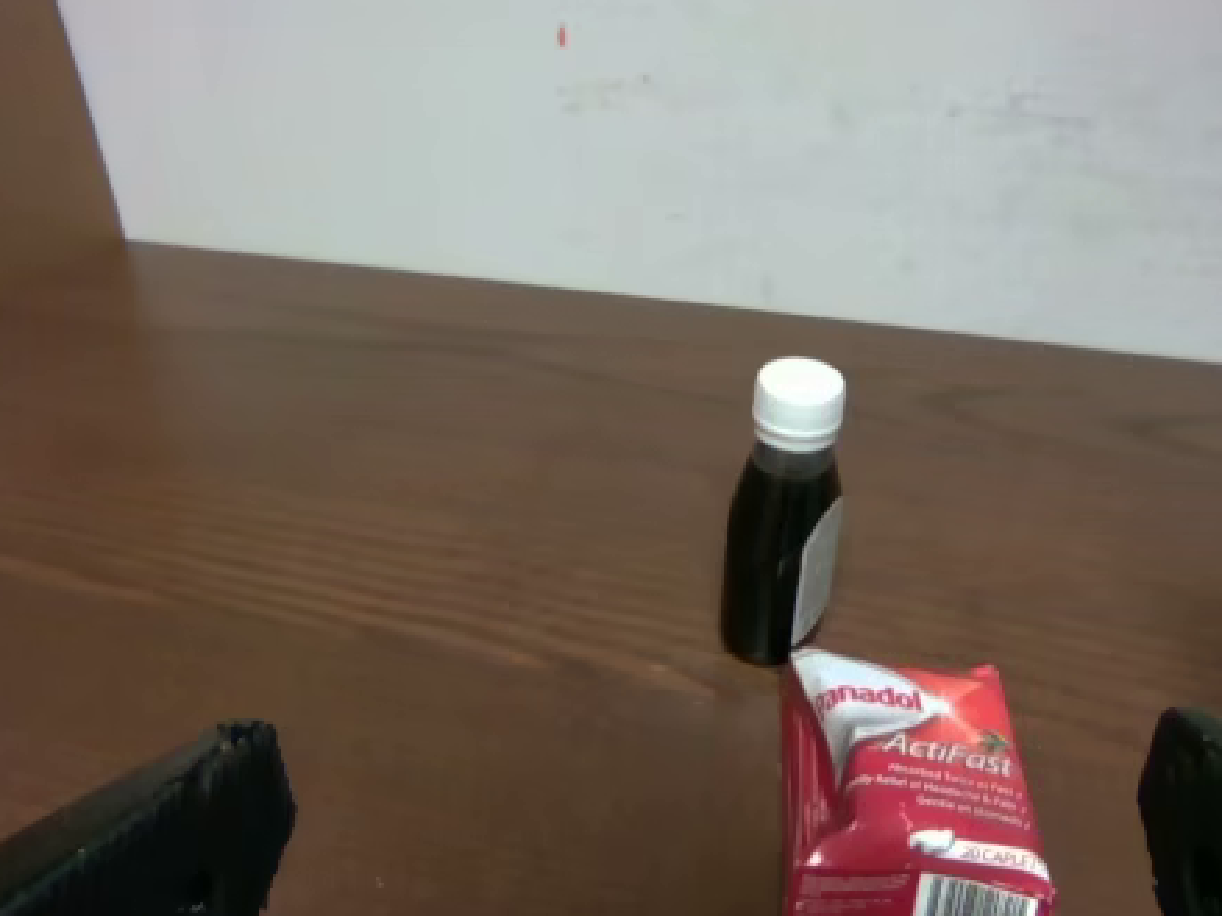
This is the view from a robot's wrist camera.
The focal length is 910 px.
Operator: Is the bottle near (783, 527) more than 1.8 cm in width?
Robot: yep
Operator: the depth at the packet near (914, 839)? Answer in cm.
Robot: 23.8 cm
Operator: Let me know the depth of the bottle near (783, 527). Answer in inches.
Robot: 12.2 in
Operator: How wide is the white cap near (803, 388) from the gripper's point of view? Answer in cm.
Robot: 2.8 cm
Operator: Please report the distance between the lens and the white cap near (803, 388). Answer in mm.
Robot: 294 mm
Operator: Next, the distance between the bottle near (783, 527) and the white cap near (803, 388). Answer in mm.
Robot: 50 mm
